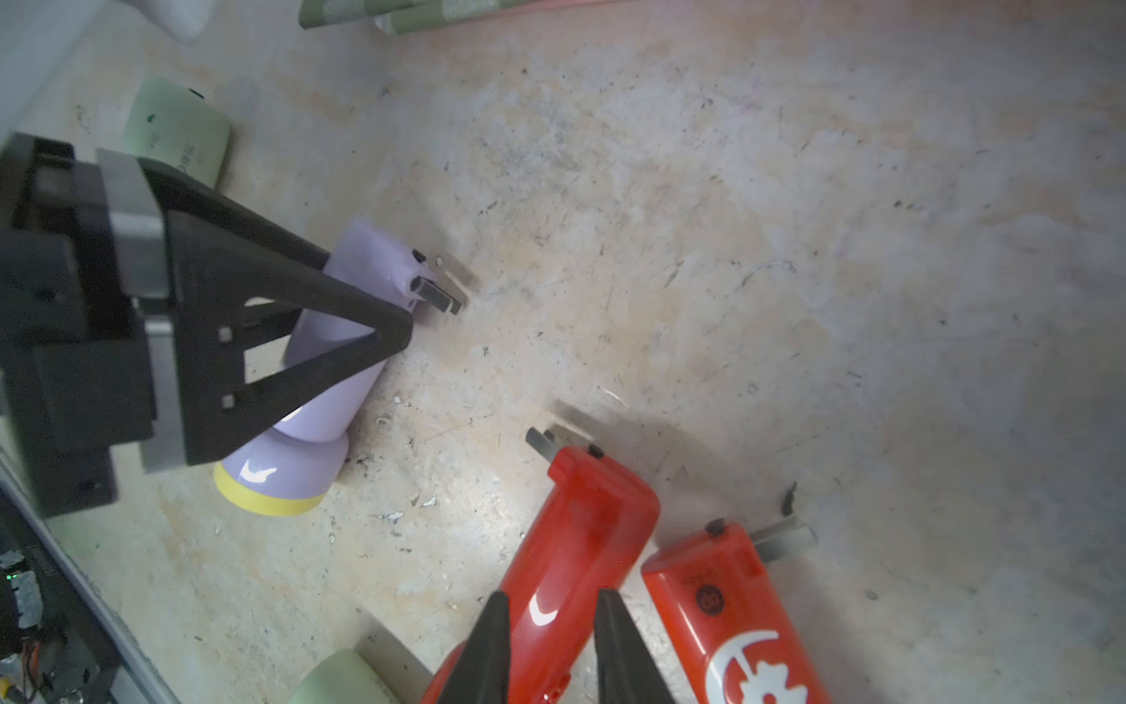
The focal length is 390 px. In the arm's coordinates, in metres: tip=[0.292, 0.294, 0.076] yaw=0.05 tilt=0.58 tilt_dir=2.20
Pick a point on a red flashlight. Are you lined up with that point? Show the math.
Red flashlight: at (591, 517)
Spot straight below the gripper: (591, 550)
Error right in the image ~ -0.001 m
Error up in the image ~ 0.009 m
Image right, in the arm's axes = (cos(yaw), sin(yaw)) = (cos(0.05), sin(0.05)) = (0.999, 0.050)
Image up, in the arm's axes = (-sin(yaw), cos(yaw)) = (-0.050, 0.999)
Move = error right * image right + error up * image up = -0.001 * (0.999, 0.050) + 0.009 * (-0.050, 0.999) = (-0.001, 0.009) m
Goal = tip + move = (0.292, 0.294) + (-0.001, 0.009) = (0.291, 0.303) m
Length of the move = sqrt((-0.001)**2 + 0.009**2) = 0.009 m
Lined up (within 0.02 m)? 0.009 < 0.02, so yes
